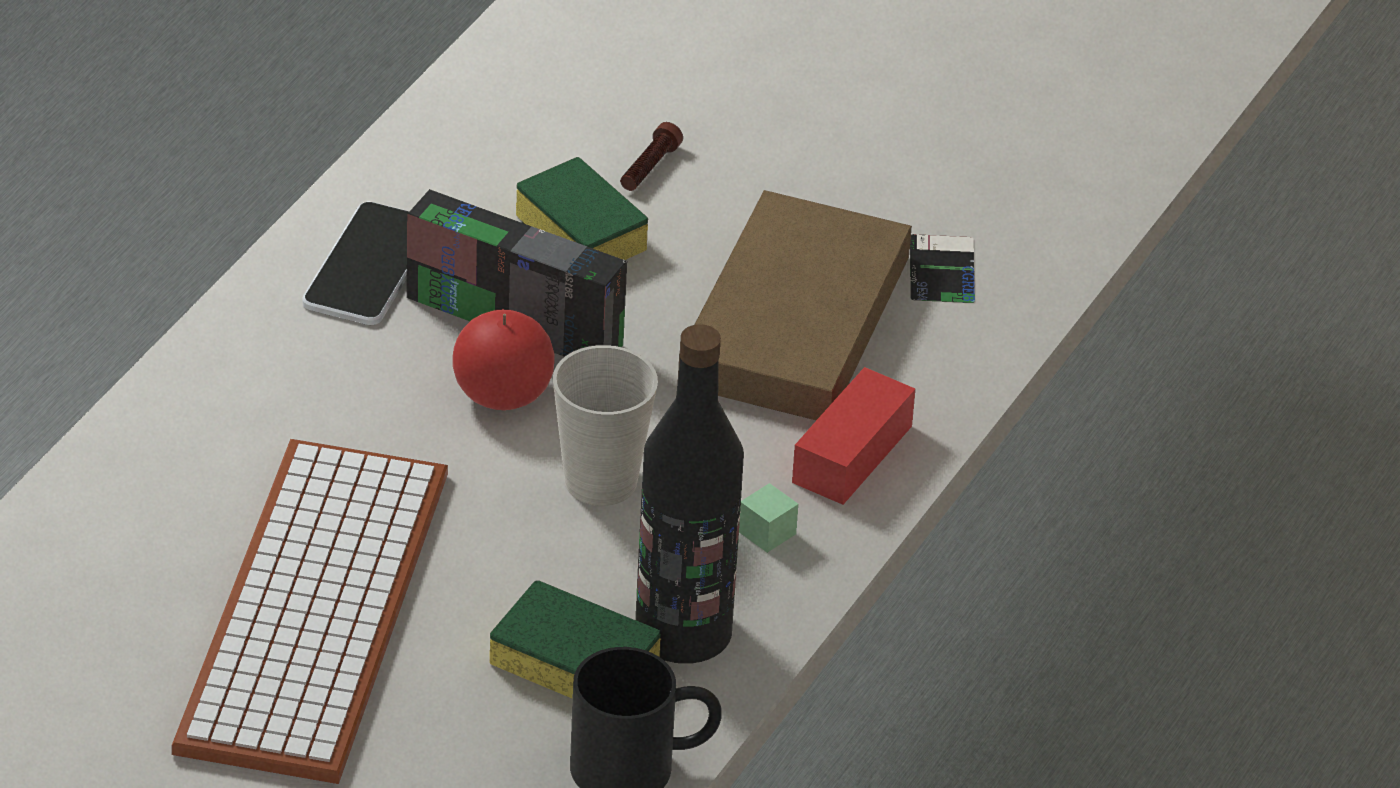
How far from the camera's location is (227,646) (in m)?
4.20

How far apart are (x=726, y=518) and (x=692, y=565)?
0.05 meters

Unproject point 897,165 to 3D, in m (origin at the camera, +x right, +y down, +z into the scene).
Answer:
(0.170, -0.197, 4.708)

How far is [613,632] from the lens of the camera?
4.21 m

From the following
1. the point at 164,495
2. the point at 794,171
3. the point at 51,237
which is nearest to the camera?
the point at 164,495

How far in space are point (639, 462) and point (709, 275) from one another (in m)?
0.28

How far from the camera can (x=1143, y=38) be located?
4858 millimetres

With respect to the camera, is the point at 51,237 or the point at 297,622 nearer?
the point at 297,622

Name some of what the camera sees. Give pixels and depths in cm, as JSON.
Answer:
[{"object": "bolt", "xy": [652, 154], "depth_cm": 467.5}, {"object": "sponge", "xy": [582, 209], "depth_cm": 458.7}]

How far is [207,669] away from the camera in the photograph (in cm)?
418.6

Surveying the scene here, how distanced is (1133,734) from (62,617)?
1.32 meters

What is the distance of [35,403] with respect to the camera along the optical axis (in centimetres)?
547.5

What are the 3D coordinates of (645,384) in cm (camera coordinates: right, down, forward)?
(-4.3, -0.8, 434.1)

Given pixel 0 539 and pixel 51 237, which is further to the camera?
pixel 51 237

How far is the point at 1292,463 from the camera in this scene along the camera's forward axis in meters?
5.49

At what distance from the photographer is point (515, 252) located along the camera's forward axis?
14.614 feet

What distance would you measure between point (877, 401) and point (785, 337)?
0.11 meters

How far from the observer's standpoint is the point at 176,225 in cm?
569.4
